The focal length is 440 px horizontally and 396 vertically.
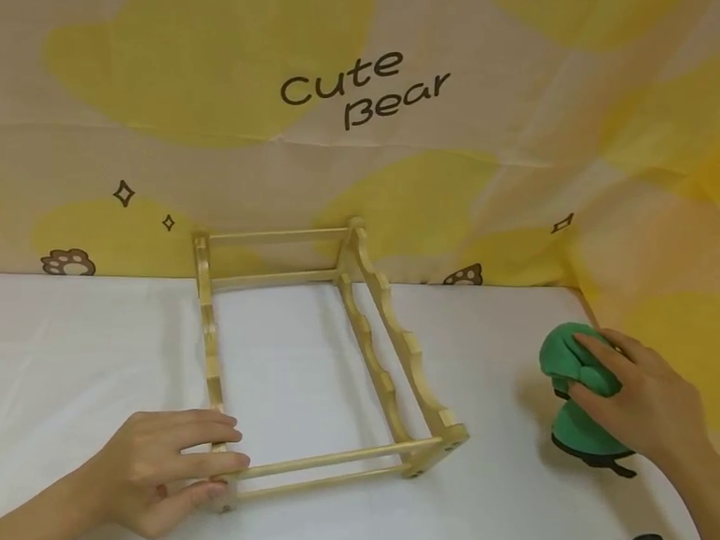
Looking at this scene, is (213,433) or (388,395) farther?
(388,395)

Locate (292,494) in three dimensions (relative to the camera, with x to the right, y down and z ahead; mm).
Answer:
(-73, 268, 464)

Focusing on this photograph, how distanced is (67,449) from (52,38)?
46.7 centimetres

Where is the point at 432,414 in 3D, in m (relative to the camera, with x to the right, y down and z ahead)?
(0.070, 0.159, 0.448)

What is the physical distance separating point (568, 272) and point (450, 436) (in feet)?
1.64

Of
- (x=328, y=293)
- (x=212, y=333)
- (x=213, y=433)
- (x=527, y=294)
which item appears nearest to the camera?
(x=213, y=433)

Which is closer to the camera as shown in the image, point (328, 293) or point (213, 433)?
point (213, 433)

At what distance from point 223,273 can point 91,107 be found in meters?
0.33

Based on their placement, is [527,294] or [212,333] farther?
[527,294]

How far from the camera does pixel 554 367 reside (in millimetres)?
526

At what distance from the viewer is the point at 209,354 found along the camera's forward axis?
0.43 m

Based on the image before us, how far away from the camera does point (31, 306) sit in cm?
57.0

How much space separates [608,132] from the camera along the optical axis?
0.61m

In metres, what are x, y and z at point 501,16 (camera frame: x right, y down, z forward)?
(0.135, -0.275, 0.459)

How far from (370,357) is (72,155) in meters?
0.46

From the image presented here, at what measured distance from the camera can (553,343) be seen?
534 mm

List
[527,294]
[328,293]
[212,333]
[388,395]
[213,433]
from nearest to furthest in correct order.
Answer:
1. [213,433]
2. [212,333]
3. [388,395]
4. [328,293]
5. [527,294]

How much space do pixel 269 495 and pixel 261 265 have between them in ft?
1.20

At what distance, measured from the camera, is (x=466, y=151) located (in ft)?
1.83

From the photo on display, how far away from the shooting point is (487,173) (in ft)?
1.92

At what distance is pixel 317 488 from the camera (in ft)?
1.56

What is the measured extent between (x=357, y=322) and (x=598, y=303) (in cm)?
38.0

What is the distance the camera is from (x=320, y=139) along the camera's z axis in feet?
1.69
